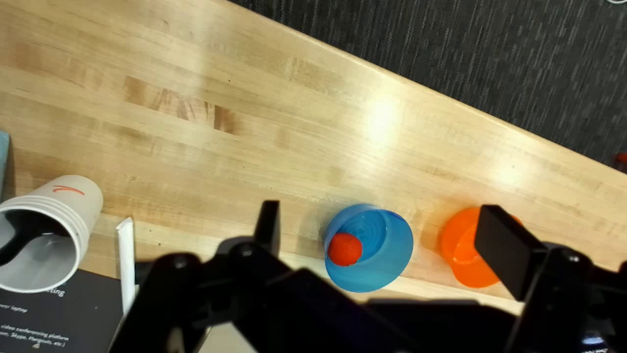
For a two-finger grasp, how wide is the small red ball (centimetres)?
4.2cm

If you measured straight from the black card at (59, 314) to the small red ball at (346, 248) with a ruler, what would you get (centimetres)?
34.4cm

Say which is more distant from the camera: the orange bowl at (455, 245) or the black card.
the orange bowl

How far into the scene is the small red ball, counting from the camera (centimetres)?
44.9cm

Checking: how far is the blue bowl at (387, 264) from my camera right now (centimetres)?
49.4cm

